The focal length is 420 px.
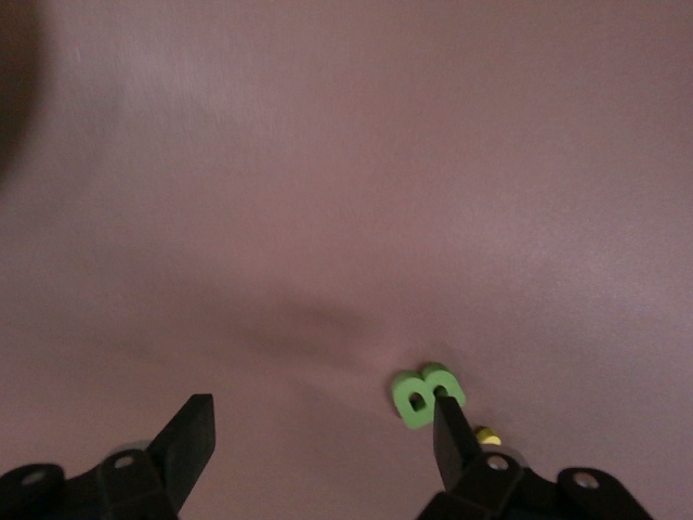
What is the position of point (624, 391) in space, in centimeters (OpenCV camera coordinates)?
(13.7, 6.3, 20.8)

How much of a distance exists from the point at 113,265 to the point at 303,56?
128 millimetres

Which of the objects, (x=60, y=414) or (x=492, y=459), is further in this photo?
(x=60, y=414)

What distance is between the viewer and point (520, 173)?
0.190 metres

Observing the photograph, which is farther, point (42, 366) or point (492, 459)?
point (42, 366)

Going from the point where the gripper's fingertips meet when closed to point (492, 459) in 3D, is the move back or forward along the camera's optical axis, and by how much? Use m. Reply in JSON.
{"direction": "back", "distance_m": 0.056}

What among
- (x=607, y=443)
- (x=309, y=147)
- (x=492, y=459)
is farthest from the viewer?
(x=607, y=443)

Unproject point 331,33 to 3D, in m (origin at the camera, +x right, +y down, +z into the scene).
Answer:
(-0.008, -0.100, 0.180)

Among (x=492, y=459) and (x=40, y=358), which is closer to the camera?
(x=492, y=459)

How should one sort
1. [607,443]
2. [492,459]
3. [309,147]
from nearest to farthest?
[492,459] → [309,147] → [607,443]

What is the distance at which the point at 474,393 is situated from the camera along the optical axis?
0.678ft

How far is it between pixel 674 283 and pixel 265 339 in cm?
19.7

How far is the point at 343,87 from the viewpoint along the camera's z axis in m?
0.183

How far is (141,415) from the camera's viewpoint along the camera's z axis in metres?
0.206

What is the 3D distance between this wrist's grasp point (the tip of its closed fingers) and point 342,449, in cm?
5.5

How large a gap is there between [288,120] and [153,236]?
0.267 ft

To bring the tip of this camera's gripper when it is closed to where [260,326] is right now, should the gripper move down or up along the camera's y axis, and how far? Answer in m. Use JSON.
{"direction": "up", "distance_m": 0.033}

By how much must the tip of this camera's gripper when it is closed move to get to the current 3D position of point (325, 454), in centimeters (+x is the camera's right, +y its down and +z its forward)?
(-0.2, 3.3, 4.6)

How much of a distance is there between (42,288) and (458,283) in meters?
0.195

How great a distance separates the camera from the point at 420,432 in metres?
0.209

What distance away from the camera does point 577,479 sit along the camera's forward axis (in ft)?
0.323

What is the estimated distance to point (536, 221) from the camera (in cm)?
19.4

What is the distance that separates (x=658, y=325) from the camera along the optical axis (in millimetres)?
202

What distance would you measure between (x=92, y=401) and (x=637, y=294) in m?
0.270

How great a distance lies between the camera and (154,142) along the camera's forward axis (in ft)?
0.609

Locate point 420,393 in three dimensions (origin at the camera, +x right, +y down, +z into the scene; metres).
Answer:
(0.033, 0.061, 0.198)

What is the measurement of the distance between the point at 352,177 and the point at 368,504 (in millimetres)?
165
